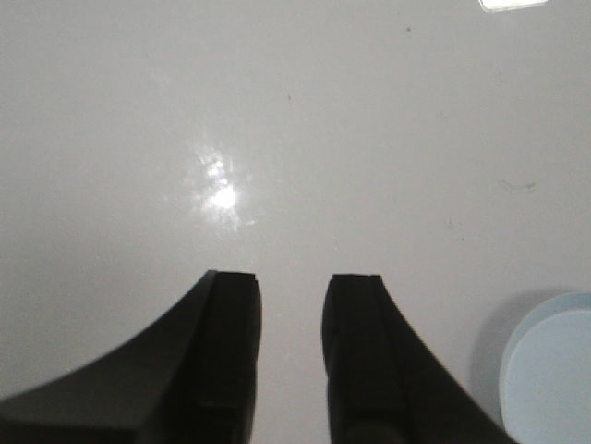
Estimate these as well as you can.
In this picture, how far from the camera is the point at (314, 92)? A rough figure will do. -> ~49 cm
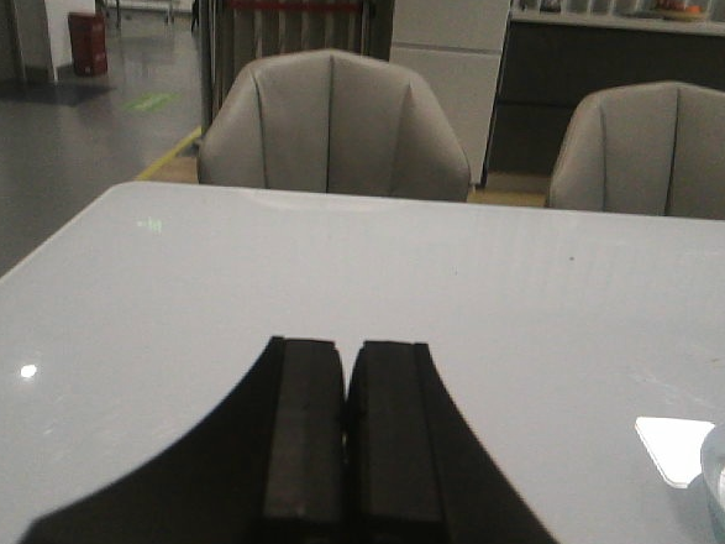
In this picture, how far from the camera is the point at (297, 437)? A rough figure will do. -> ~9 cm
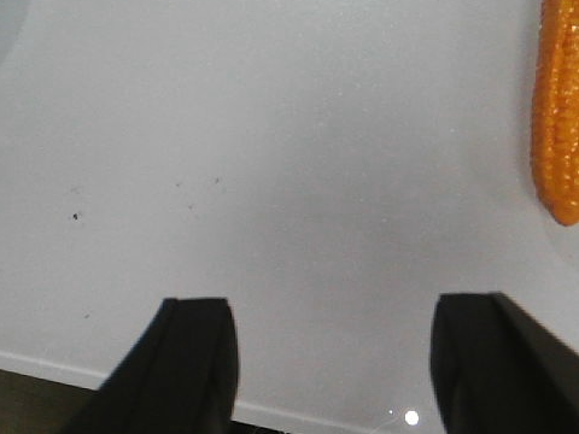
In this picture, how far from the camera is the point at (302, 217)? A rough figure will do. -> ~32 cm
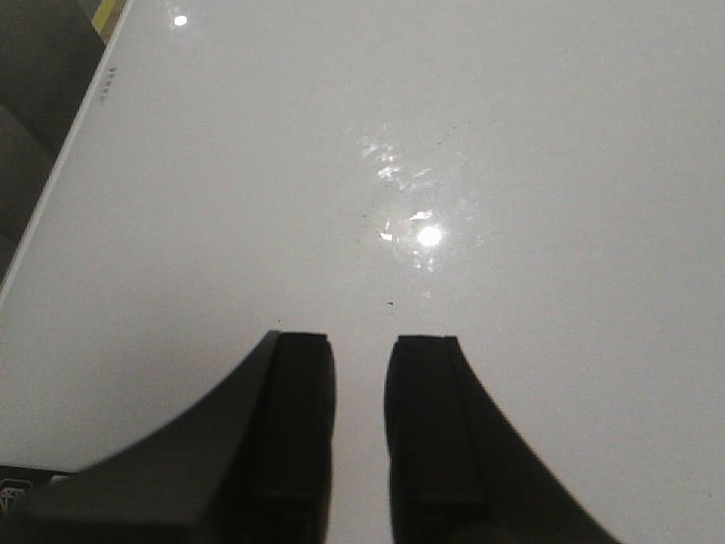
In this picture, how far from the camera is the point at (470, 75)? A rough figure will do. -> ~45 cm
